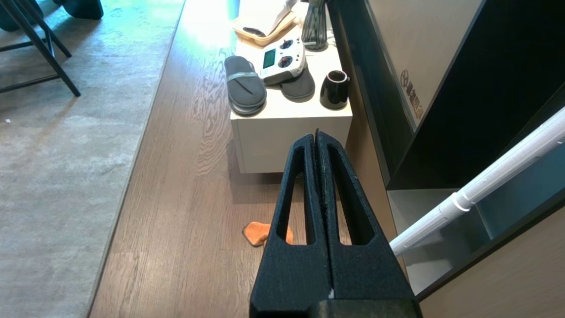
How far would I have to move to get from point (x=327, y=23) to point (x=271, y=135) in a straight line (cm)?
That's roughly 54.1 cm.
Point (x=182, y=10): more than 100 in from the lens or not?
no
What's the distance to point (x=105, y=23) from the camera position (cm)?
Maybe 198.3 cm.
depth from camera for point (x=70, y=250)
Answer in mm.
About 1135 mm.
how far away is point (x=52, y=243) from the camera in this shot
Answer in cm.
I'd say 114.8 cm.
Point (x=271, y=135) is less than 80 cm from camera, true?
no
